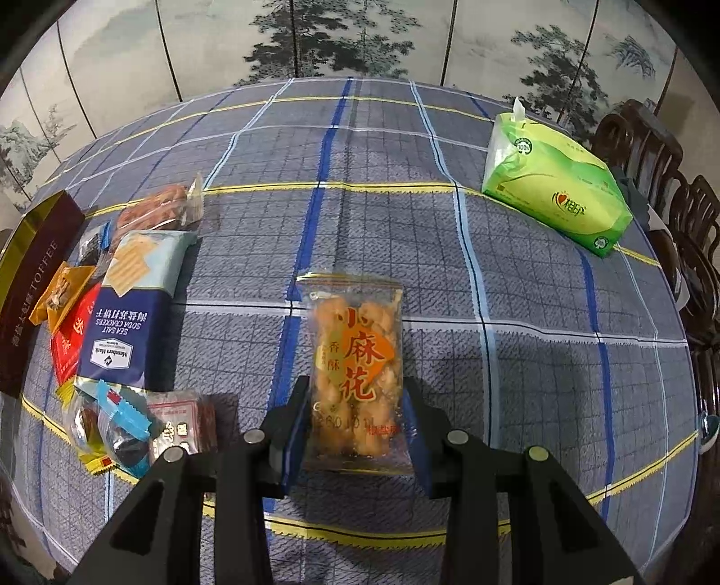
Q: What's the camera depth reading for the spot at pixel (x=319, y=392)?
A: It's 0.102 metres away.
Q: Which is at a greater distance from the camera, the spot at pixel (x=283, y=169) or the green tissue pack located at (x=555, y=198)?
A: That's the spot at pixel (x=283, y=169).
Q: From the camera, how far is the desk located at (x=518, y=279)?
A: Looks like 0.155 metres.
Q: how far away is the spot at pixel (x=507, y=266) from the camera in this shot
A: Around 0.160 metres.
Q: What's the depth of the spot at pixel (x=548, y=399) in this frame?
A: Estimated at 0.121 metres.
